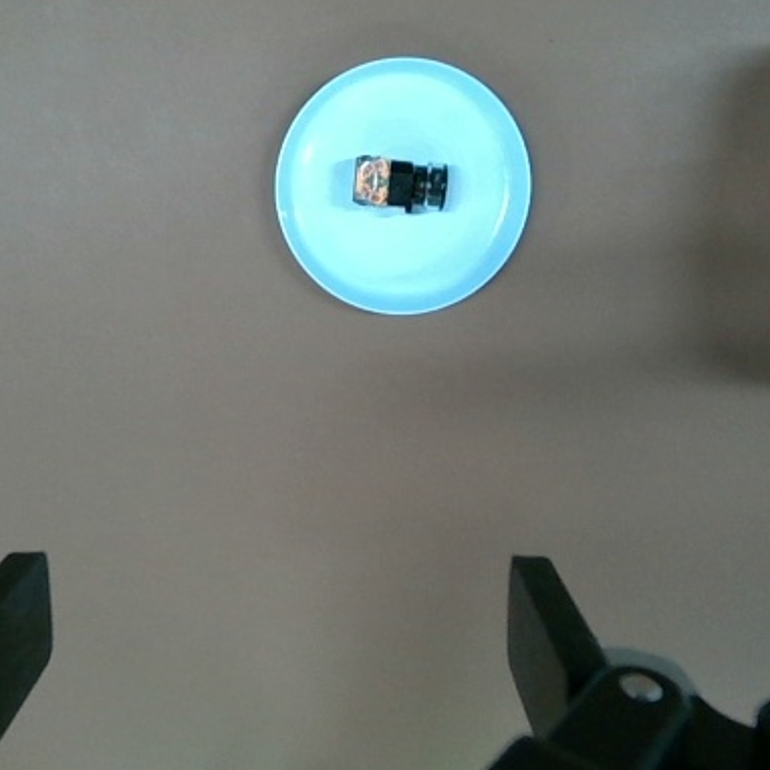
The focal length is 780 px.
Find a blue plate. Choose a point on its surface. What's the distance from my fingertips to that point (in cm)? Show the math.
Where the fingertips would meet: pixel (279, 598), depth ~ 16.4 cm
Blue plate: pixel (392, 263), depth ~ 59.2 cm
Ahead = object depth - fingertip depth = 59.2 - 16.4 = 42.8 cm
Right of the fingertips ~ 5.8 cm
Down from the fingertips ~ -9.2 cm
Distance = sqrt(ahead**2 + right**2 + down**2) = sqrt(42.8**2 + 5.8**2 + (-9.2)**2) = 44.2 cm
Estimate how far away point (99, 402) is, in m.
0.62
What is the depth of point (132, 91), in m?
0.58
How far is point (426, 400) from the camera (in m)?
0.61
